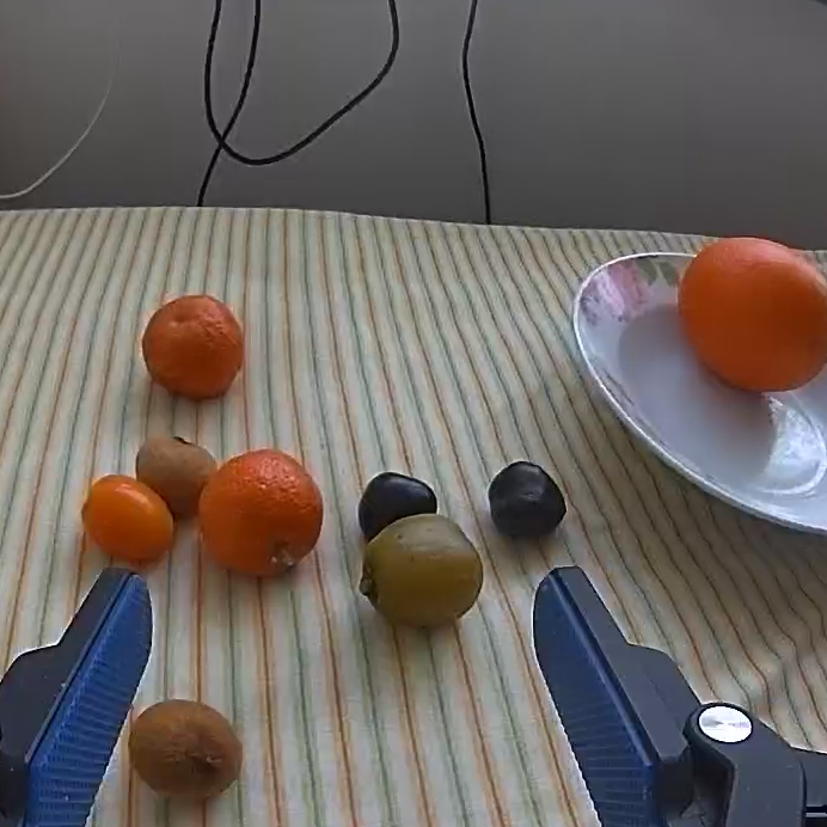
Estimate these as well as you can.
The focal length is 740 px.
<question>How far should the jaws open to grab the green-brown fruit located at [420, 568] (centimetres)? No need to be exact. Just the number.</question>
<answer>3</answer>
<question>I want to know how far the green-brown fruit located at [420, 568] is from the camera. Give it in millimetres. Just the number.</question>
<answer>191</answer>
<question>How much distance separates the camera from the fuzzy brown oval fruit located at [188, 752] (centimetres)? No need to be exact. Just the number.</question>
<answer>15</answer>
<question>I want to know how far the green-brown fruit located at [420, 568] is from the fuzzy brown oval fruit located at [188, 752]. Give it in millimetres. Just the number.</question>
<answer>77</answer>
